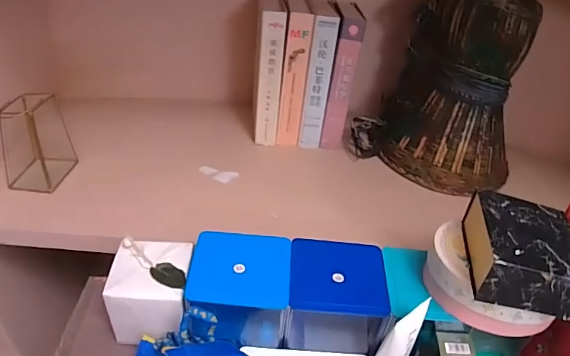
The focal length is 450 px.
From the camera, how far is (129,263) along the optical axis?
0.534 meters

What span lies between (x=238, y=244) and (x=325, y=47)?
392 mm

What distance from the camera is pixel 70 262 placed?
70.5 centimetres

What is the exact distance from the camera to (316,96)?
2.689 ft

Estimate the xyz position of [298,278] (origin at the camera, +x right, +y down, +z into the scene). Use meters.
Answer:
(0.016, 0.119, 0.526)

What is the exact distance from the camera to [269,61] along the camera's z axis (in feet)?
2.563

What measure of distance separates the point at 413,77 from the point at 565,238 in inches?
17.88

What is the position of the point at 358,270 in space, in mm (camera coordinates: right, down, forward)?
(91, 113, 542)

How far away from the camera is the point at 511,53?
2.222 ft

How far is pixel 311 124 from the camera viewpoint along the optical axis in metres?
0.851

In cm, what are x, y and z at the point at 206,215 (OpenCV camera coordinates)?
(-12.3, 5.7, 69.7)

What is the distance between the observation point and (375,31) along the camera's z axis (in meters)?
0.897

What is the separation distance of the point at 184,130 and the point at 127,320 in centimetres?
46.7

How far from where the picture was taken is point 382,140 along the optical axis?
87.5cm

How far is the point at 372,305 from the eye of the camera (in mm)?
505
